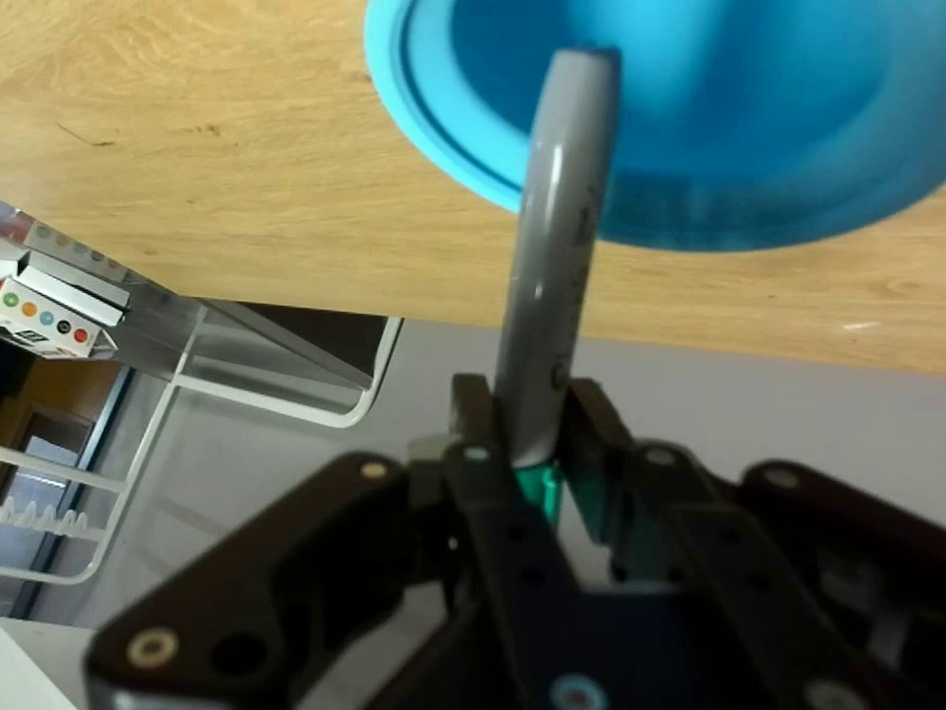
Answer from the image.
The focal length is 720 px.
For my lab report, what is the width of the marker?
Answer:
0.6 inches
How far into the scene is the marker, counting from the camera?
Options: 9.6 inches | 2.8 inches | 17.8 inches | 5.2 inches
Answer:
5.2 inches
Let me know the depth of the white rack.
Options: 56.9 inches | 241.0 inches | 117.1 inches | 27.6 inches
Answer:
56.9 inches
How long is the marker, measured along its longest visible side?
Options: 3.2 inches | 15.4 inches | 7.0 inches
Answer:
3.2 inches
distance from camera to the small white-and-red box?
Options: 79.5 inches | 44.1 inches
Answer:
44.1 inches
